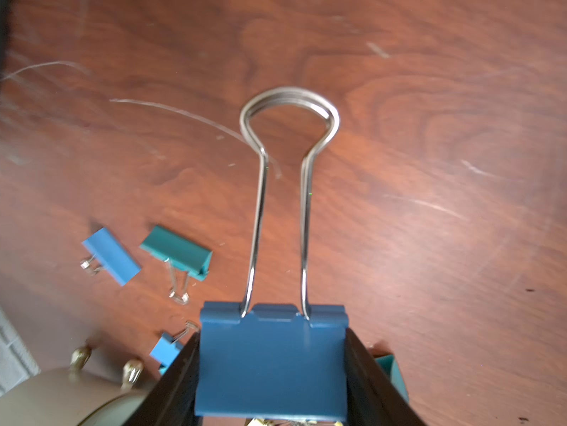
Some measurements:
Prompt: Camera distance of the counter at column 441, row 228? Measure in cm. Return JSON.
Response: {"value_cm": 12.8}

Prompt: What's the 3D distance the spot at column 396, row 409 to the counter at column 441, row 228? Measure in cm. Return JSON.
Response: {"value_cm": 9.3}

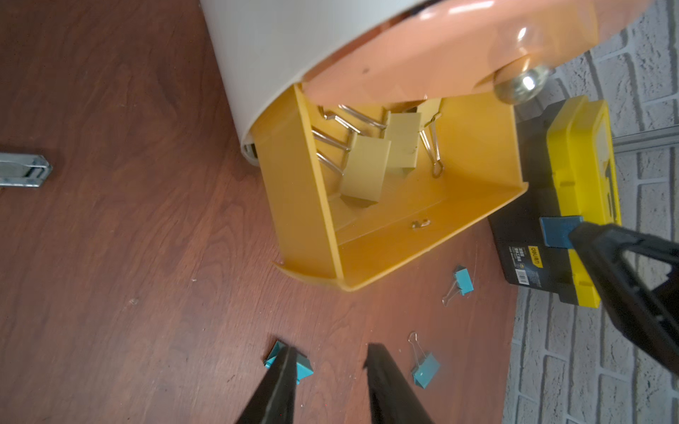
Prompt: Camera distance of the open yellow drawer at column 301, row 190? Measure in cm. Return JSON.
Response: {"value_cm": 11.6}

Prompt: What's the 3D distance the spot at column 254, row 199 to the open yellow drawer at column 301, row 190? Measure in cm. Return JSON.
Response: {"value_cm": 15.6}

